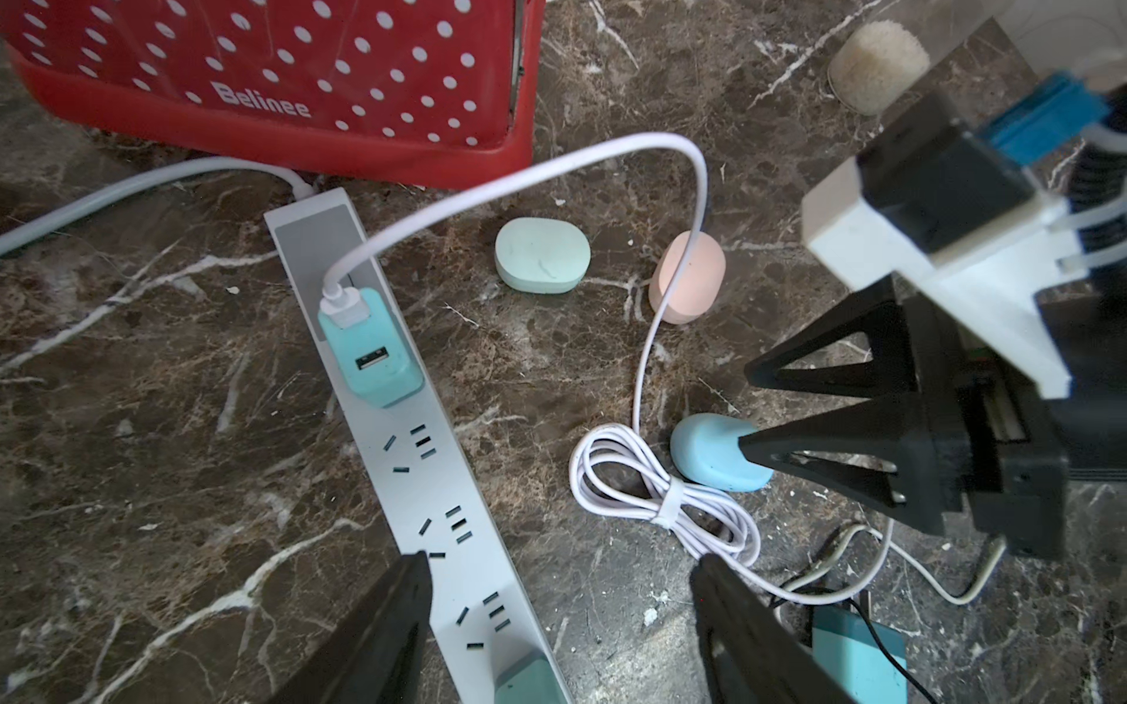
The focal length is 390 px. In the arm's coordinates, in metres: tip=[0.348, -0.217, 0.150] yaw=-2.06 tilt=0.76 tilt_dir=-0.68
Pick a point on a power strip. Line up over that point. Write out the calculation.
Power strip: at (483, 619)
Going straight down, the gripper lands at: (516, 514)
Error right in the image ≈ -0.017 m
Error up in the image ≈ -0.041 m
Image right, in the arm's axes = (cos(yaw), sin(yaw)) = (cos(-2.06), sin(-2.06)) = (-0.470, -0.883)
Image up, in the arm's axes = (-sin(yaw), cos(yaw)) = (0.883, -0.470)
Move = error right × image right + error up × image up = -0.017 × (-0.470, -0.883) + (-0.041) × (0.883, -0.470) = (-0.028, 0.034) m
Target = tip + move = (0.348, -0.217) + (-0.028, 0.034) = (0.320, -0.183) m
Distance to move = √((-0.028)² + 0.034²) = 0.044 m
Lined up before moving (within 0.02 m)? 0.044 ≥ 0.02, so no
